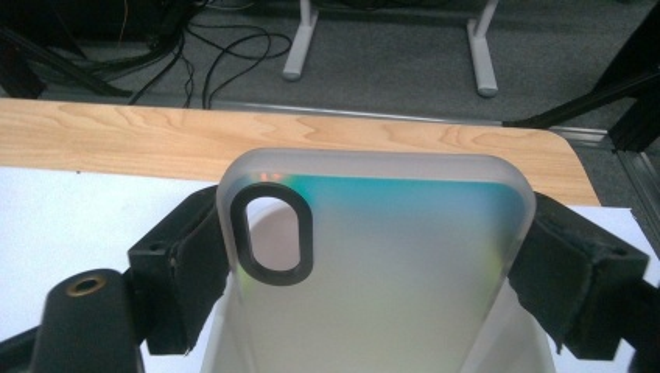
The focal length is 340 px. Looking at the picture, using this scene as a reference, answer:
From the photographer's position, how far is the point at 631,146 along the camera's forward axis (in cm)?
113.8

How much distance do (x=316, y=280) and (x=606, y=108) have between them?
1.596m

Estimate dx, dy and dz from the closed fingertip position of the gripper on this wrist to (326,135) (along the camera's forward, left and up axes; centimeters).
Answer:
(19.1, 1.2, 5.1)

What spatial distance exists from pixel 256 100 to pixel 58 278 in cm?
113.4

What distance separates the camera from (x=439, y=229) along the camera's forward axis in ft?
0.247

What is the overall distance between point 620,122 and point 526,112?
276 millimetres

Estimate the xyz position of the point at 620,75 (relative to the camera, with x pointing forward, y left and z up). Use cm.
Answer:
(103.1, -89.3, 33.9)

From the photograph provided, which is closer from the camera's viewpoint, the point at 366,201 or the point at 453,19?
the point at 366,201

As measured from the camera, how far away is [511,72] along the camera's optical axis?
4.492 feet

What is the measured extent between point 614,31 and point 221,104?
5.796ft

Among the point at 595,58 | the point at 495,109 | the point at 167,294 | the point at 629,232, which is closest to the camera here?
the point at 167,294

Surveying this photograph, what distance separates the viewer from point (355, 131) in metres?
0.306

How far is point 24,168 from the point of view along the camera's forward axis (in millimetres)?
256

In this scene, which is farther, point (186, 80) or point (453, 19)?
point (453, 19)

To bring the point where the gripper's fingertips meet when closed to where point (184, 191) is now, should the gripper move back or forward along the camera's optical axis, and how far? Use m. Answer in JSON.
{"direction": "forward", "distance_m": 0.131}

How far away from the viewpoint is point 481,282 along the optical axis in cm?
8.2

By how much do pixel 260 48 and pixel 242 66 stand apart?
0.442ft

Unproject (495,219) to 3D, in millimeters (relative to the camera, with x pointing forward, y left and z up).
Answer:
(73, -36, -7)

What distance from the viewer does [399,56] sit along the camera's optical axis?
142.4 cm

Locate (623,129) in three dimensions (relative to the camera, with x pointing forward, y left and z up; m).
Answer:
(1.119, -0.980, 0.187)

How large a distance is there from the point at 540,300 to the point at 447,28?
172.2 cm

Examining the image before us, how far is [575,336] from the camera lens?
0.069 meters

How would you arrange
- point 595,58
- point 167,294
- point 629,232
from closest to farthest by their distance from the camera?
point 167,294 < point 629,232 < point 595,58

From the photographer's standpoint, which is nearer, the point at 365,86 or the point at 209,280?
the point at 209,280

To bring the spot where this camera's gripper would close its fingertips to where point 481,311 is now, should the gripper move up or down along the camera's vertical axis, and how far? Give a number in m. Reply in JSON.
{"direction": "down", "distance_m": 0.026}

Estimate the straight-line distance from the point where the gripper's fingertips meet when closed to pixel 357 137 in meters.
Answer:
0.196

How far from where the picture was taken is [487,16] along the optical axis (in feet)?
4.428
